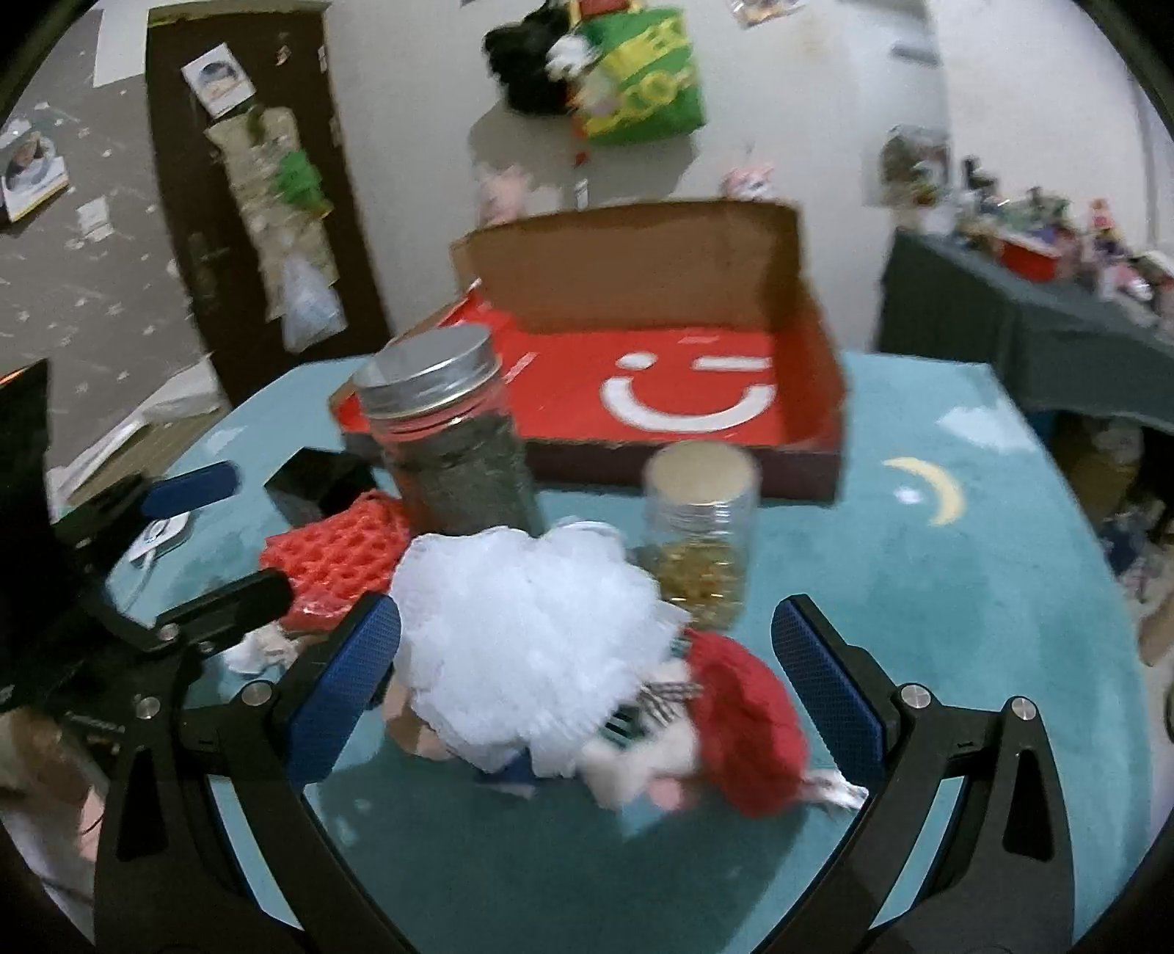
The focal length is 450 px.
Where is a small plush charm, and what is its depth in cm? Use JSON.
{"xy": [503, 190], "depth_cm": 115.4}
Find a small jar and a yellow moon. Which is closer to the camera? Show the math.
Small jar: at (434, 402), depth ~ 14.0 cm
Yellow moon: at (952, 505), depth ~ 20.2 cm
Compare the depths: 14.0 < 20.2
Closer: small jar
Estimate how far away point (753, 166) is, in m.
0.962
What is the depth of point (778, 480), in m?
0.224
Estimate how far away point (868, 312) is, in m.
1.093
